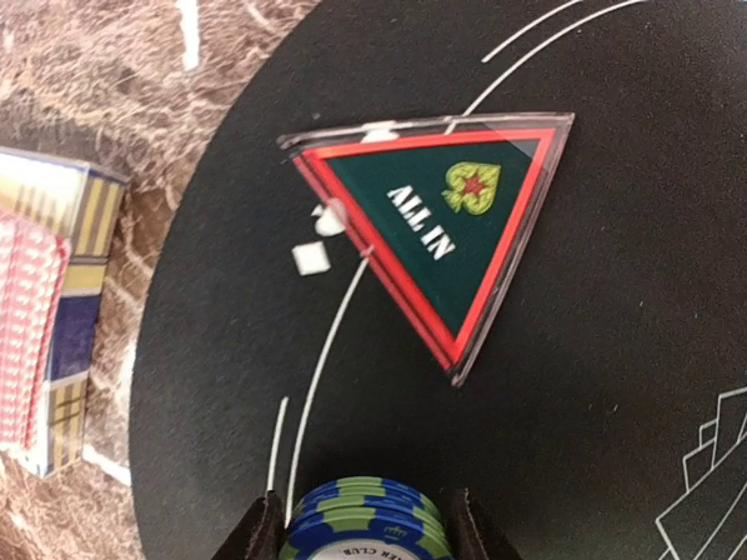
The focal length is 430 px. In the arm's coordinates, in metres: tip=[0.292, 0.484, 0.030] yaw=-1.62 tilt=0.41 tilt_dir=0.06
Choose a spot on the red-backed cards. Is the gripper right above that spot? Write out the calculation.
Red-backed cards: at (20, 325)
Spot straight below the gripper: (366, 518)
Error right in the picture ≈ -0.081 m
Error up in the picture ≈ 0.047 m
Picture right, in the arm's axes = (cos(yaw), sin(yaw)) = (cos(-1.62), sin(-1.62)) = (-0.049, -0.999)
Picture up, in the arm's axes = (-sin(yaw), cos(yaw)) = (0.999, -0.049)
Move = error right × picture right + error up × picture up = -0.081 × (-0.049, -0.999) + 0.047 × (0.999, -0.049) = (0.051, 0.079) m
New position = tip + move = (0.292, 0.484) + (0.051, 0.079) = (0.343, 0.563) m
Length of the move = √(0.051² + 0.079²) = 0.094 m
Lined up (within 0.02 m)? 0.094 ≥ 0.02, so no
